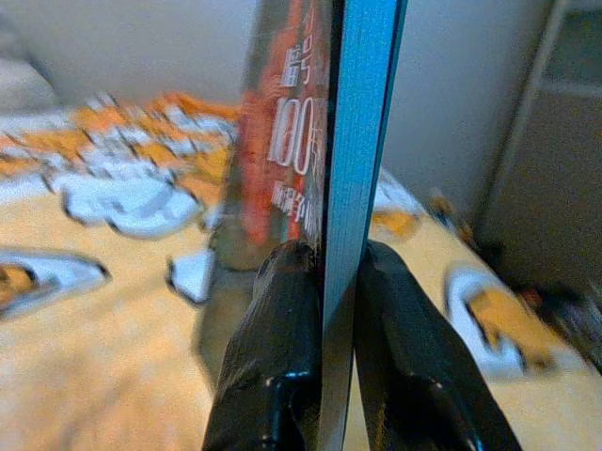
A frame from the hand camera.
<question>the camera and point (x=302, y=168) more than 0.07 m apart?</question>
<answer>yes</answer>
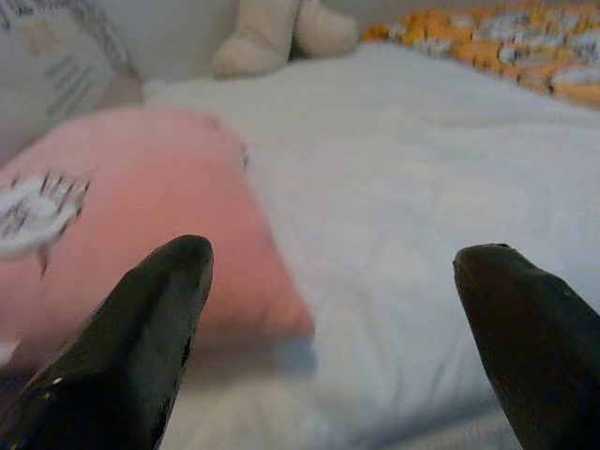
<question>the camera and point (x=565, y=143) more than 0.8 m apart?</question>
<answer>no</answer>
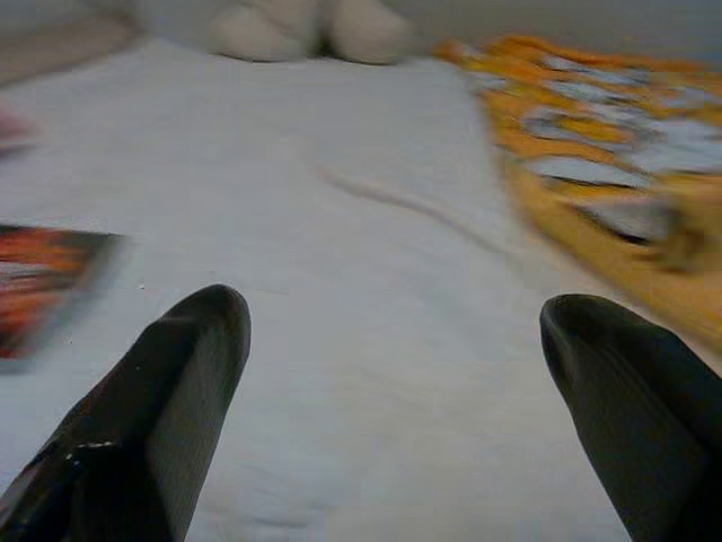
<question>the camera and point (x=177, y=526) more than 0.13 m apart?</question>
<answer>no</answer>
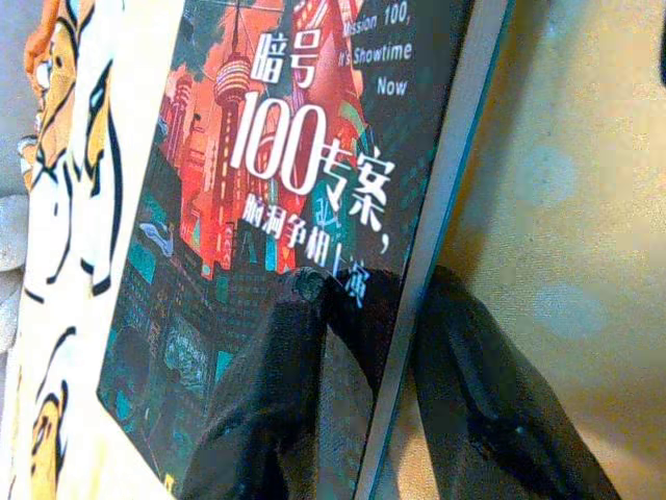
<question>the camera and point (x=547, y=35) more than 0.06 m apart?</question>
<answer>yes</answer>
